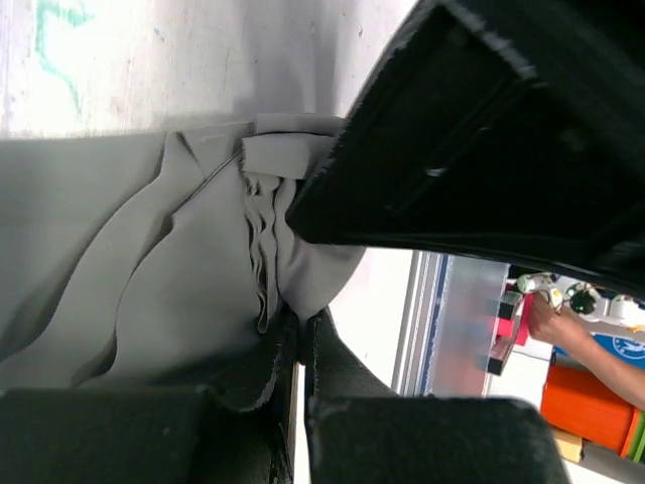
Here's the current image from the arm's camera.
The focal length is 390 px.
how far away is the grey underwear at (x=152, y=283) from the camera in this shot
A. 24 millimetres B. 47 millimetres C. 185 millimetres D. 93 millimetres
D. 93 millimetres
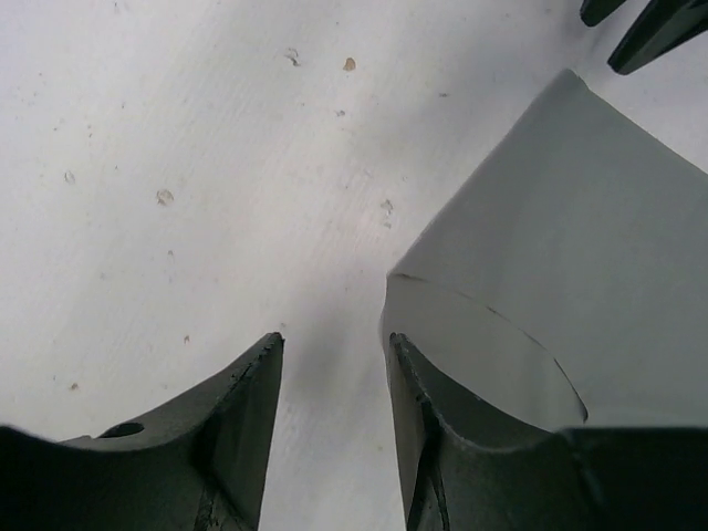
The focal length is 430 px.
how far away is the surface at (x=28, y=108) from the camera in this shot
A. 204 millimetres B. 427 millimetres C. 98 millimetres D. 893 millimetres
A. 204 millimetres
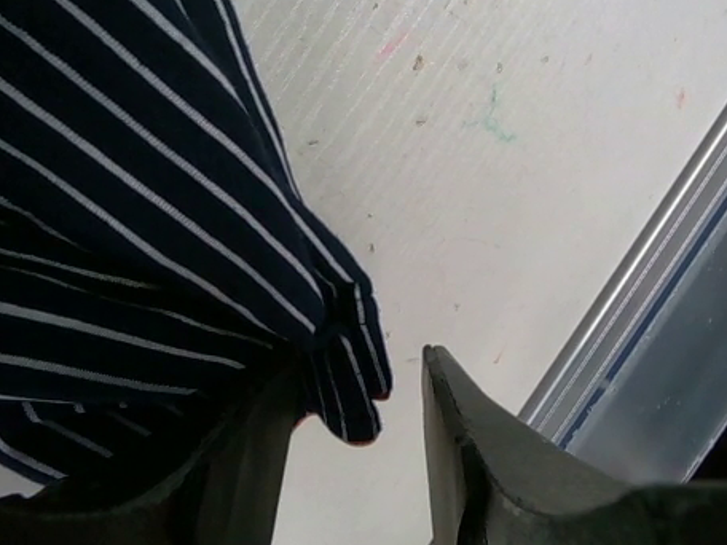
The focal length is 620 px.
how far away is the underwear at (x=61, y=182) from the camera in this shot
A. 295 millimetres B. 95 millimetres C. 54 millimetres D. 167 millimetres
B. 95 millimetres
